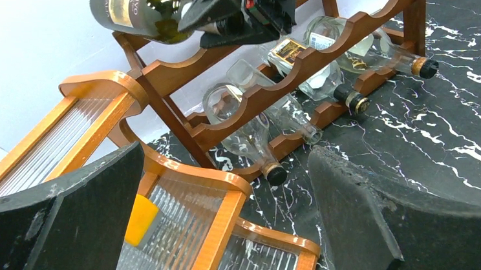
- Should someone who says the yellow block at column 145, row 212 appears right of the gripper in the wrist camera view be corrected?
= yes
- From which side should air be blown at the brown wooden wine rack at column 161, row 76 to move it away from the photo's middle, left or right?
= right
